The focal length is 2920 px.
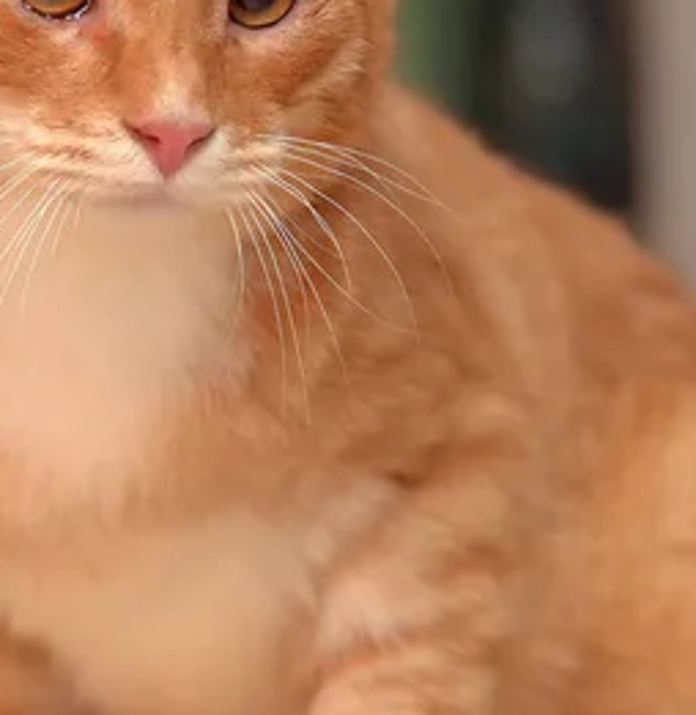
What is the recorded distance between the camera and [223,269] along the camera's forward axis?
1403mm

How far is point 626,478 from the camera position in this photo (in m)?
1.58

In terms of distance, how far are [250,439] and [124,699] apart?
0.17 metres

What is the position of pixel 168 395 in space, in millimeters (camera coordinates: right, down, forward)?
(-85, 18, 1380)

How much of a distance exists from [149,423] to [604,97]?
2363mm

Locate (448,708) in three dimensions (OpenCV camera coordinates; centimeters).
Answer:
(5, 17, 141)

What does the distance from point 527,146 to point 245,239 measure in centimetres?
229

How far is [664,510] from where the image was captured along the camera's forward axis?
158 centimetres

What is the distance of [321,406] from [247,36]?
18 cm

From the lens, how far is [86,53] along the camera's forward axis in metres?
1.31

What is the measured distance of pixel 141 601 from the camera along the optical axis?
55.0 inches

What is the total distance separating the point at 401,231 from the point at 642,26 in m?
2.07

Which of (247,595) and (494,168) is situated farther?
(494,168)

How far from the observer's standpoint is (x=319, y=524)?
4.61ft

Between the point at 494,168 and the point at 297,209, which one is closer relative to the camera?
the point at 297,209

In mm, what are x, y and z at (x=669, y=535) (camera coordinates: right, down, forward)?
(174, 96, 1577)

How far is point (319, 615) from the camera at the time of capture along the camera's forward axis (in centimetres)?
142

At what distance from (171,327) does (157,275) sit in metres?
0.03

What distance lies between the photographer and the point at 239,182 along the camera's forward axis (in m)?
1.33

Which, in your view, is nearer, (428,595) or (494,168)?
(428,595)

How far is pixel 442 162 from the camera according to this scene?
63.1 inches
